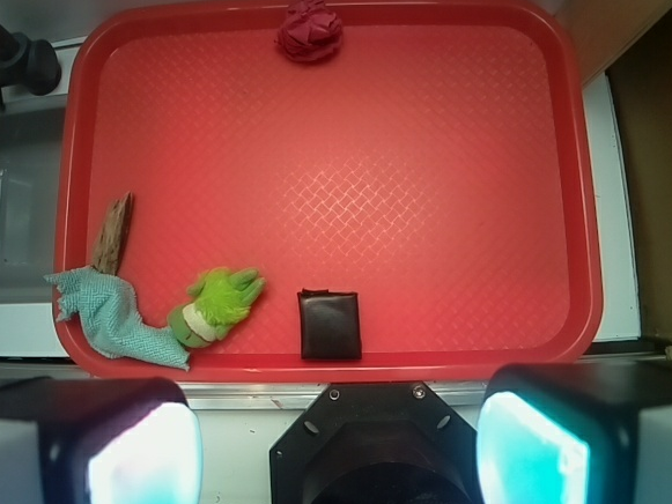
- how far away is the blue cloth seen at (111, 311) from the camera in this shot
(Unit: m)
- 0.254 m
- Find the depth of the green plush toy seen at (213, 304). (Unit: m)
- 0.252 m
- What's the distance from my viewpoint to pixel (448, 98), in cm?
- 31.0 cm
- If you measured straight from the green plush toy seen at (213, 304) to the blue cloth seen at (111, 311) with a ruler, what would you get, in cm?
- 7.4 cm
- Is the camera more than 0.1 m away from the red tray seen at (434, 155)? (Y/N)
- Y
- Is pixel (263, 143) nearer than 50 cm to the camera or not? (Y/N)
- Y
